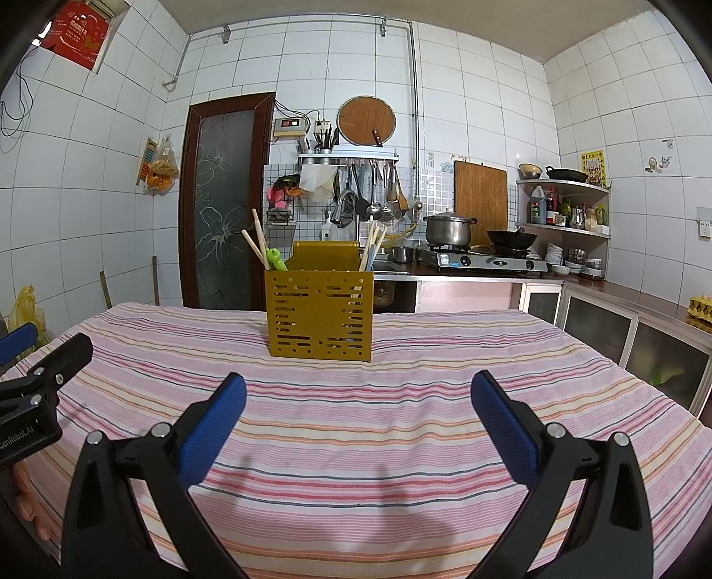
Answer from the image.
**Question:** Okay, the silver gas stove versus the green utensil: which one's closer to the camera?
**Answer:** the green utensil

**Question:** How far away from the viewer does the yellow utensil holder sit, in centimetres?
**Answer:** approximately 37.7 centimetres

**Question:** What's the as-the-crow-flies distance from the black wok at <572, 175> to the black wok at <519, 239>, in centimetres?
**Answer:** approximately 73.3 centimetres

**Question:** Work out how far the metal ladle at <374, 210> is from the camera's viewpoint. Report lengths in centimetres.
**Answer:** approximately 150.4 centimetres

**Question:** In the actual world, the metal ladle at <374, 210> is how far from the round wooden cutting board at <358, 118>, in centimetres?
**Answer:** approximately 63.6 centimetres

